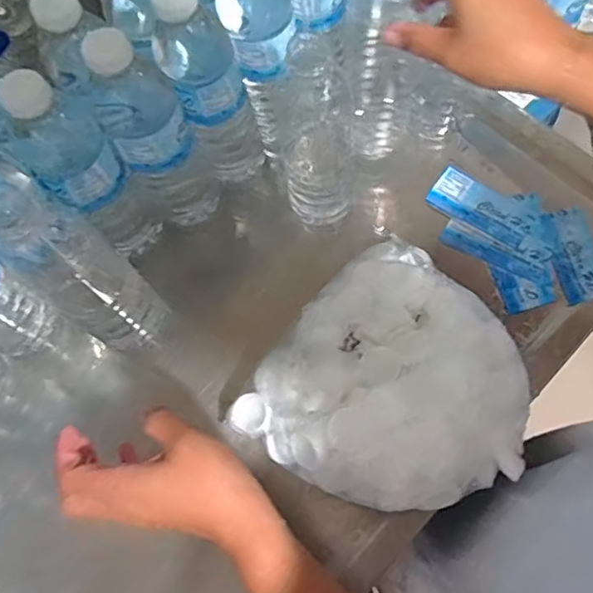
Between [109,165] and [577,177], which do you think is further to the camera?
[577,177]

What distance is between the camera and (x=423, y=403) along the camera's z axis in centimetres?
41.5

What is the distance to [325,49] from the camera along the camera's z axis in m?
0.530

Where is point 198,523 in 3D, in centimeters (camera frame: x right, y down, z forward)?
(-5.8, 13.8, 36.0)

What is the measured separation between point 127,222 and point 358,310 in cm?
23.1

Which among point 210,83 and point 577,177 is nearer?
point 210,83

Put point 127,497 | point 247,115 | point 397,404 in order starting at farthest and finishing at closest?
point 247,115 → point 397,404 → point 127,497

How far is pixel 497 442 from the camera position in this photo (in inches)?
16.17

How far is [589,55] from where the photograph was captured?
1.129 ft

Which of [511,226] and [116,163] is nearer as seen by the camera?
[116,163]

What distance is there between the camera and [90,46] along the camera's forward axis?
0.407m

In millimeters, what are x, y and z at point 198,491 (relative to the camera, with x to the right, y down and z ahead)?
(-59, 120, 366)

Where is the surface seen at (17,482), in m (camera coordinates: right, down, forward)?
(-0.241, 0.163, 0.533)

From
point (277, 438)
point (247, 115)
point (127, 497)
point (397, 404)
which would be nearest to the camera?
point (127, 497)

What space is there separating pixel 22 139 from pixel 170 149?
0.104 meters

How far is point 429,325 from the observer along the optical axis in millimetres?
463

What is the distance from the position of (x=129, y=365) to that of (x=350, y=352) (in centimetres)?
21.5

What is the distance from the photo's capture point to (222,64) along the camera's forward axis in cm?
46.9

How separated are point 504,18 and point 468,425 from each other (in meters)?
0.268

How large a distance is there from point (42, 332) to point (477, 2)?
0.447 meters

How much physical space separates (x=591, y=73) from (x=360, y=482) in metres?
0.313

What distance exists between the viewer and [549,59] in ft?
1.135

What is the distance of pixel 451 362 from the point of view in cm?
42.1
